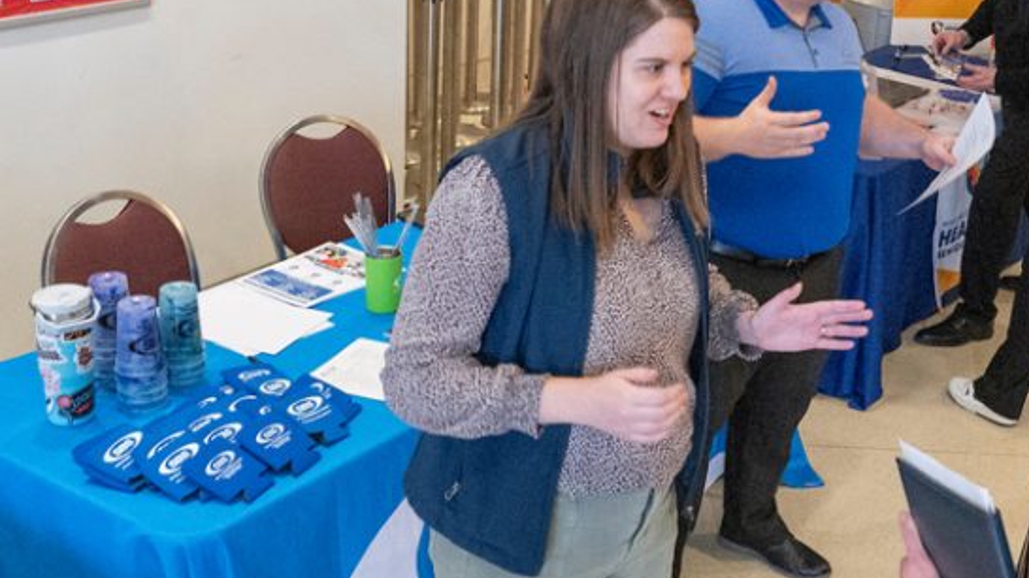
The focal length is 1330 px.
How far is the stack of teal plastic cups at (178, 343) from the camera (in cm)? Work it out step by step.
Edge pixels: (174, 280), (188, 390)
Real span ~ 20.5 cm
Span in the image = sqrt((188 - 174)**2 + (390 - 280)**2) = 111 px
Depth = focal length * real span / span in the image = 1330 * 20.5 / 111 = 245.6 cm
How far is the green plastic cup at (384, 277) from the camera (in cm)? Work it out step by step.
Edge pixels: (384, 246), (384, 315)
Real span ~ 14.6 cm
Span in the image = 315 - 246 = 69 px
Depth = focal length * real span / span in the image = 1330 * 14.6 / 69 = 281.4 cm
